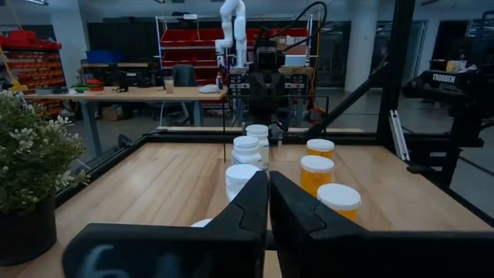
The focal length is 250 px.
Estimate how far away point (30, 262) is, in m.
0.32
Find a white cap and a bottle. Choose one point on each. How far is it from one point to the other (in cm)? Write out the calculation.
White cap: at (316, 164), depth ~ 36.5 cm
Bottle: at (245, 155), depth ~ 36.8 cm
Offset in the image plane ~ 10.5 cm
Depth offset = 36.8 - 36.5 = 0.3 cm
Distance = sqrt(offset in the image plane**2 + depth offset**2) = sqrt(10.5**2 + 0.3**2) = 10.5 cm
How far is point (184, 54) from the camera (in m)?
4.63
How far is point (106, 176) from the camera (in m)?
0.56
